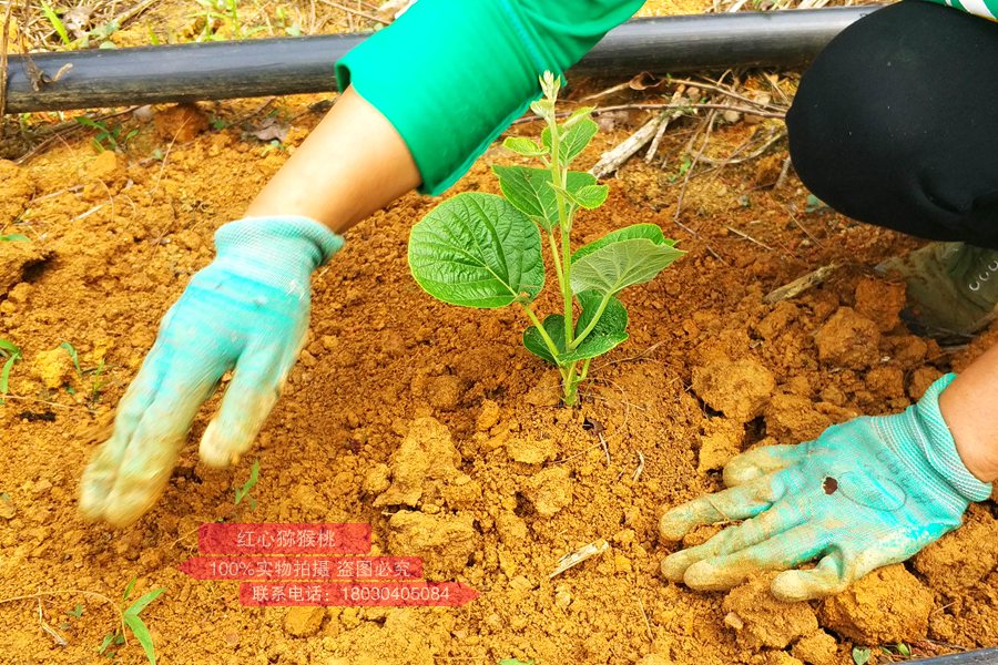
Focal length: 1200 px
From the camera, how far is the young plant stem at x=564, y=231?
Approximately 68.5 centimeters.
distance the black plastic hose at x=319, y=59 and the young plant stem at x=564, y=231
Approximately 36.0 centimeters.
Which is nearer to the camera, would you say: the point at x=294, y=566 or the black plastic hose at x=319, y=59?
The point at x=294, y=566.
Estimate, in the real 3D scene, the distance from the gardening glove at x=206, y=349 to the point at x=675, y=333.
Approximately 33.7 centimeters.
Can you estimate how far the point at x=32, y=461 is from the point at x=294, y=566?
Approximately 18.9 centimeters.
